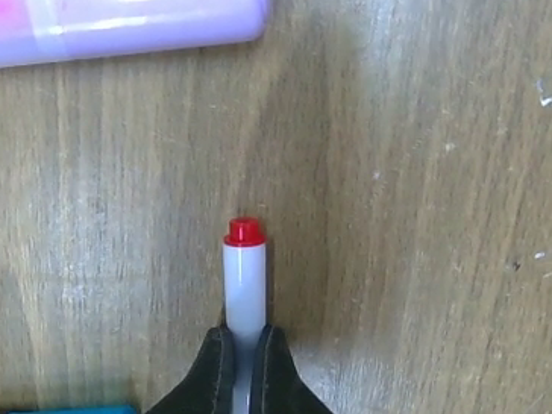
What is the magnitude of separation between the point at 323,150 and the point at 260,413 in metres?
0.07

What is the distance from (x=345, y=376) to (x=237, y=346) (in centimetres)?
4.0

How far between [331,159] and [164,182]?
0.129 ft

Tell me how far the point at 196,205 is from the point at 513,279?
0.08 meters

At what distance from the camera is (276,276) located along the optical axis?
14.6 cm

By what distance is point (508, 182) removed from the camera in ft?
0.46

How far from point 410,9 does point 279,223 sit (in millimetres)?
55

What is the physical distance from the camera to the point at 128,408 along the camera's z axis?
151 mm

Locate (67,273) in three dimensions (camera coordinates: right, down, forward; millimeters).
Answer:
(-52, 17, 147)

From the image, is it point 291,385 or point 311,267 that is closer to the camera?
point 291,385

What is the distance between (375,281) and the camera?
146 millimetres

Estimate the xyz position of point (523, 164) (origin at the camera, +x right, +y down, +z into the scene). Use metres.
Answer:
(0.057, -0.010, 0.139)

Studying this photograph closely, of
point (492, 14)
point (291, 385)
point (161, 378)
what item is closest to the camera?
point (291, 385)

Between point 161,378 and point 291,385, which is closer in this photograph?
point 291,385

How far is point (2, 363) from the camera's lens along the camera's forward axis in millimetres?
154

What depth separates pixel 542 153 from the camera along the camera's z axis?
0.453 feet

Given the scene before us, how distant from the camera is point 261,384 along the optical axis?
0.10 metres

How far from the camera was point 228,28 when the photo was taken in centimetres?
11.7

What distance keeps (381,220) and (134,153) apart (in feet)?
0.20

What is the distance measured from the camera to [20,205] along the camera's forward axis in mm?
143

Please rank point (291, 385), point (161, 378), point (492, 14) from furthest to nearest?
point (161, 378)
point (492, 14)
point (291, 385)

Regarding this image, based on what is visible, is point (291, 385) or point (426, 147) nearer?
point (291, 385)

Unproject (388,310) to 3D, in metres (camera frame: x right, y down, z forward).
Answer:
(0.028, 0.026, 0.148)
